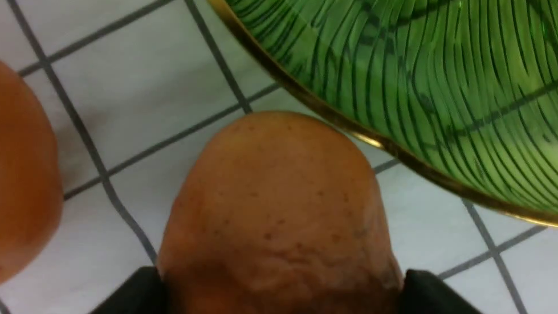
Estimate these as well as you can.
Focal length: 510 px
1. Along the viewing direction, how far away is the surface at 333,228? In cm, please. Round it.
10 cm
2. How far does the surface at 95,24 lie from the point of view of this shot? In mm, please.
150 mm
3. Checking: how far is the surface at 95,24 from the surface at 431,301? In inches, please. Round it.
5 in
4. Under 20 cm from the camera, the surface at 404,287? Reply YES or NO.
YES
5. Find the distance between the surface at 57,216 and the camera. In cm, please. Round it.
14 cm
